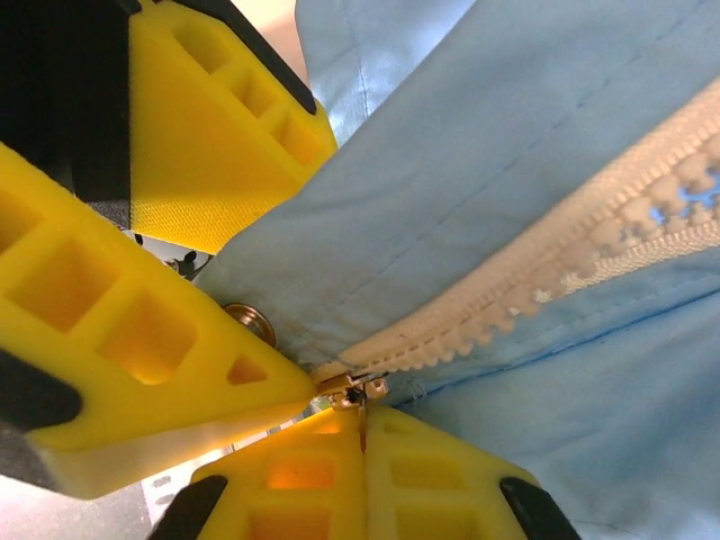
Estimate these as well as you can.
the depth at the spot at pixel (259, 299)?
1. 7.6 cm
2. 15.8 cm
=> 1
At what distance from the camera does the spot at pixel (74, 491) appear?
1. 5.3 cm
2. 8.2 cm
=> 1
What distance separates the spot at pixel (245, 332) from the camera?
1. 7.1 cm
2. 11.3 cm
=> 1
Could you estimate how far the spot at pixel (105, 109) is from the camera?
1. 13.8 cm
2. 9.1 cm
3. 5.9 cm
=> 2
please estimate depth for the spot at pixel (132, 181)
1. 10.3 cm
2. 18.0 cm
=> 1
